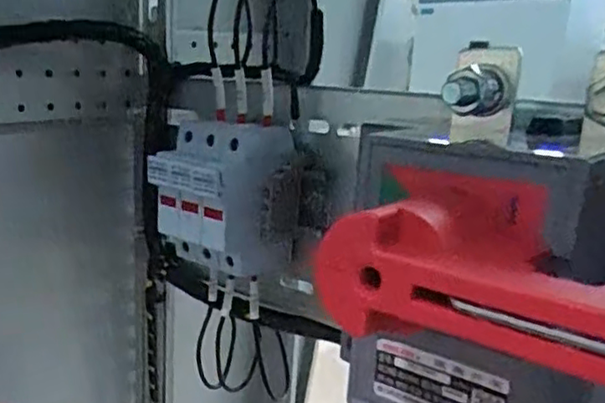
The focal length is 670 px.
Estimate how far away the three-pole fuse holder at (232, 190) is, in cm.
35.5
